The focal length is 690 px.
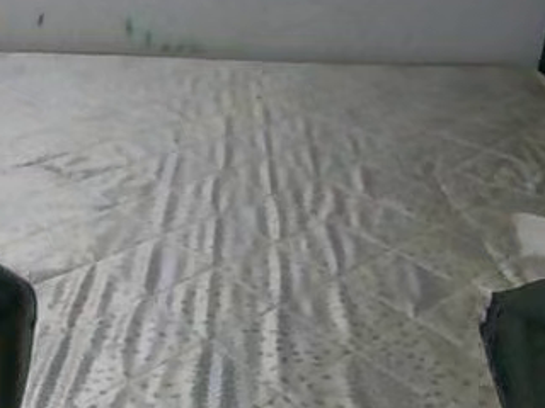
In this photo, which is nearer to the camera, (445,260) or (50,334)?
(50,334)

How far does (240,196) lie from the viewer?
3.114 feet

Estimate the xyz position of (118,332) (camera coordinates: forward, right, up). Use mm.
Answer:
(675, -154, -129)

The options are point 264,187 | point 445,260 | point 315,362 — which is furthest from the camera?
point 264,187

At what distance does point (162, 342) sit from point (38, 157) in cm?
47.4

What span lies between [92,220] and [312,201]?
0.963ft

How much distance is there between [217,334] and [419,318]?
217 mm

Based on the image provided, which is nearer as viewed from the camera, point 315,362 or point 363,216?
point 315,362

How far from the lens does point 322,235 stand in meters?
0.87

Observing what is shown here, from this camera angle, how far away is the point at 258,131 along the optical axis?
1.15 meters

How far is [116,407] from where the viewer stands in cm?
58.5

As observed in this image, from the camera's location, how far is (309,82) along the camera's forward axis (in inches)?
54.43

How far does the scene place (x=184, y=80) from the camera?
135.7cm

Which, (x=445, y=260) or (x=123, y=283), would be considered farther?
(x=445, y=260)

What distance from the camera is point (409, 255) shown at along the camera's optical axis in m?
0.85

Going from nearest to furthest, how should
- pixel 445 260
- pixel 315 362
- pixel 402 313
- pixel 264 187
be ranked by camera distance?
pixel 315 362
pixel 402 313
pixel 445 260
pixel 264 187

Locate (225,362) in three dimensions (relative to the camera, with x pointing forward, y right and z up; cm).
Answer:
(64.8, -4.4, -15.1)

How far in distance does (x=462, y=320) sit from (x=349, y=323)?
122 mm

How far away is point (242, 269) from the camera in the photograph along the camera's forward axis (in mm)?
793

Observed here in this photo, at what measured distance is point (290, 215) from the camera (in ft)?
3.00

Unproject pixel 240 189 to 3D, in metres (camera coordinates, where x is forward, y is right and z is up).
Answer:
(0.970, -0.045, 0.019)

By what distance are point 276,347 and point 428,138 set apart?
60.9cm

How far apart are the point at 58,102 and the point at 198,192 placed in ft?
1.38
